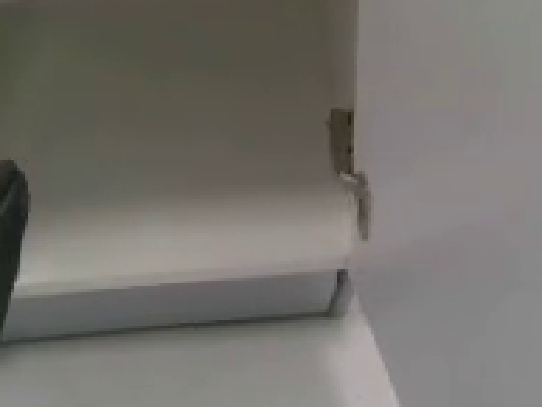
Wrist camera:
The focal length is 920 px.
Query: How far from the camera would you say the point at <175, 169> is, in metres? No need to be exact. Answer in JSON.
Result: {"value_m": 0.79}
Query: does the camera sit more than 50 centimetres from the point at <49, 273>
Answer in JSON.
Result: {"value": true}
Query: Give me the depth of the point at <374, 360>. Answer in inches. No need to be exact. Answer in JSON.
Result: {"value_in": 32}
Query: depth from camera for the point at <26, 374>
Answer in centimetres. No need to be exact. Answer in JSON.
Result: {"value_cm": 82}
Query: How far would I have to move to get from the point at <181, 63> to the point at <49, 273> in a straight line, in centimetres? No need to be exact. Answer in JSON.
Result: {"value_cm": 25}
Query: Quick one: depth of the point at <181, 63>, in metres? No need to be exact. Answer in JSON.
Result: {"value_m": 0.87}
